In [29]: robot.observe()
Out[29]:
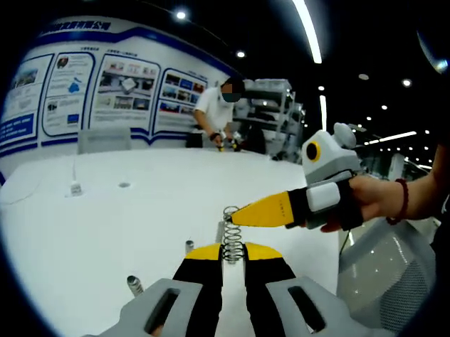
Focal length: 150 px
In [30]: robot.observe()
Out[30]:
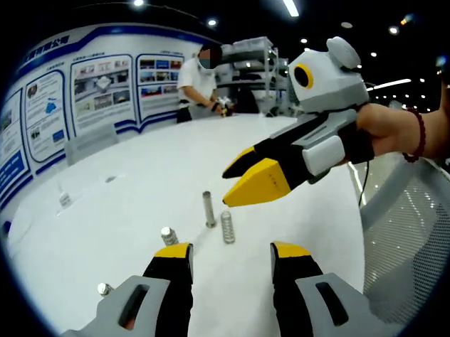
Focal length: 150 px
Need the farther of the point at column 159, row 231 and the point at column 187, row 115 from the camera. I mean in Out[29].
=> The point at column 187, row 115 is the more distant one.
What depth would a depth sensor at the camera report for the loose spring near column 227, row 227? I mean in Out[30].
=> I'd say 0.20 meters.
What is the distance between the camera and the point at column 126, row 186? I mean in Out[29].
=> 0.41 meters or so.
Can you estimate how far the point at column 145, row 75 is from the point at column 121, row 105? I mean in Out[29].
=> Roughly 0.54 meters in a straight line.
